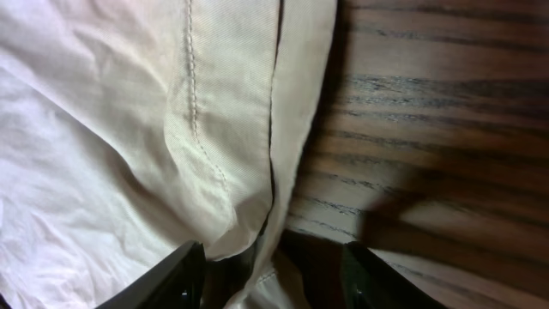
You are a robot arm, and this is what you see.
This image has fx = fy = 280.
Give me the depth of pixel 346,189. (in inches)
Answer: 3.9 in
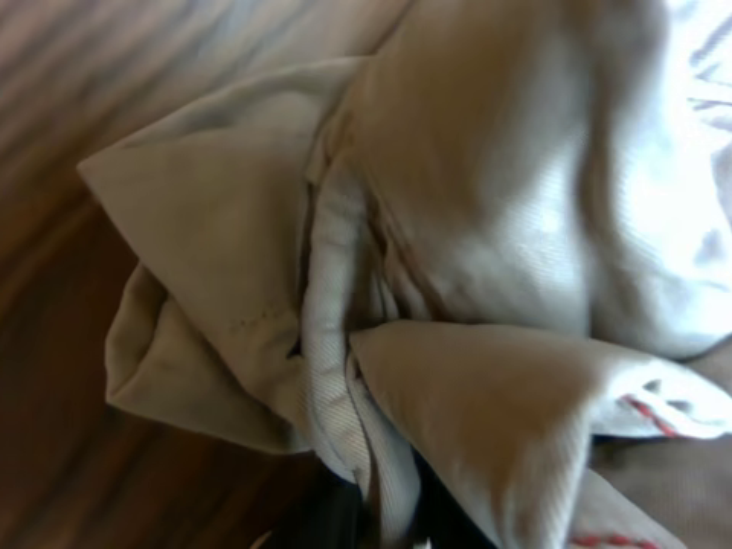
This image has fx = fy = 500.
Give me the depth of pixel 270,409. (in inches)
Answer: 3.9 in
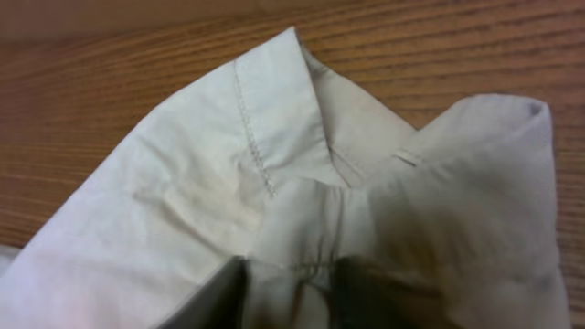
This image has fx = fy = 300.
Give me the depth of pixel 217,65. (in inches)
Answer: 6.8 in
